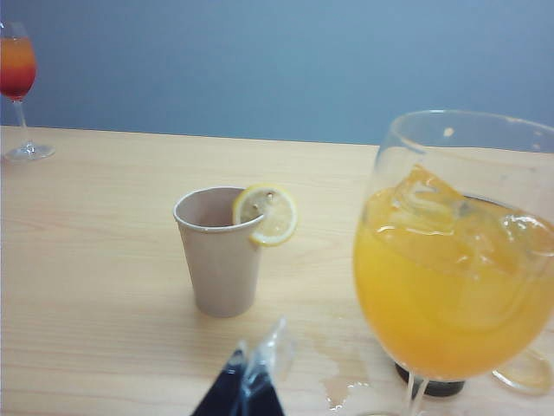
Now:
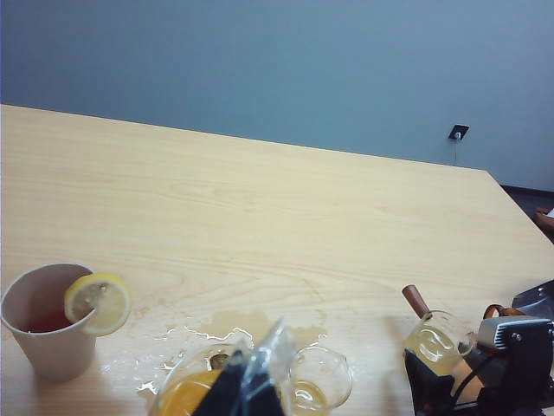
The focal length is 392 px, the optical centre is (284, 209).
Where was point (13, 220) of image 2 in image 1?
[174, 201]
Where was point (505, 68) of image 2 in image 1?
out of view
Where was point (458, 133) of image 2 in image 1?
out of view
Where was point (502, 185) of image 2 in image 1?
out of view
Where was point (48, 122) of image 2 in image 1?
[198, 143]
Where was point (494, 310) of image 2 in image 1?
out of view
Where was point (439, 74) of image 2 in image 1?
out of view
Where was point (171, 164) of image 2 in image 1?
[308, 163]
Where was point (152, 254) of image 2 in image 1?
[301, 224]
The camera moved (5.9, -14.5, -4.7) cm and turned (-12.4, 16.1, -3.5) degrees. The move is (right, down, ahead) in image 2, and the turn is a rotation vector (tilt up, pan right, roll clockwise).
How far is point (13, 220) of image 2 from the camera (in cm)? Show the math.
Same point in image 1: (174, 201)
Lens distortion: small
Without the rotation = (174, 201) rotated by (12.4, -16.1, 3.5) degrees = (38, 95)
Shift in y = 95 − 220 = -125 px
Pixels from centre = 95 − 209 = -114 px
Depth = (focal length × move down − pixels from centre × move ahead) / shift = (392 × (-14.5) − (-114) × (-4.7)) / (-125) = (-5684 − 535.8) / (-125) = -6219.8 / (-125) = 49.8 cm
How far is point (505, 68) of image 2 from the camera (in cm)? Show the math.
Same point in image 1: out of view, so can't triangulate
Depth ≈ 206.7 cm
